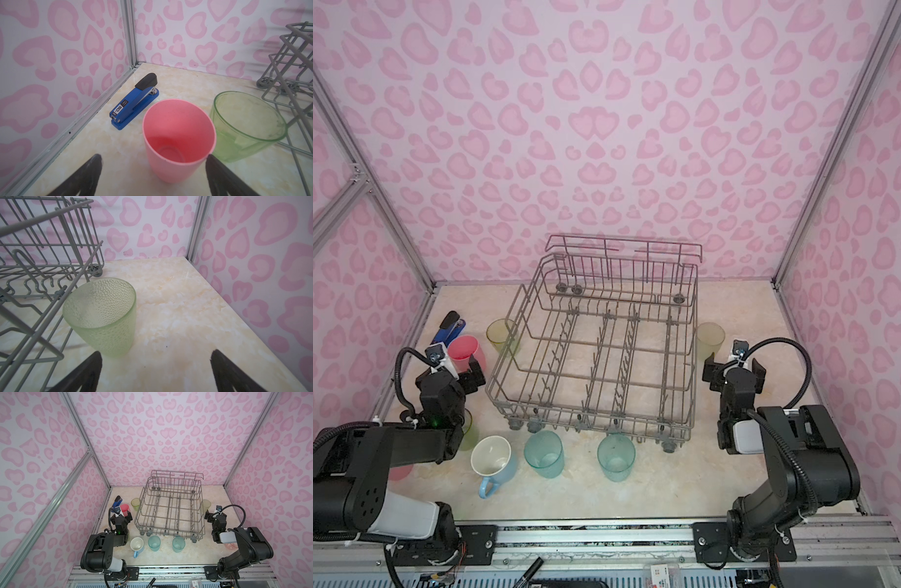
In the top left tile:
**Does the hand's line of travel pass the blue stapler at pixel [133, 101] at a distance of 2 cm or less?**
no

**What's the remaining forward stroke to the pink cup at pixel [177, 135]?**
7.8 cm more.

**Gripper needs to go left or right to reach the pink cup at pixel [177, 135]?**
That's right.

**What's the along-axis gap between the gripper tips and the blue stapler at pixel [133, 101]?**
Around 15.3 cm forward.

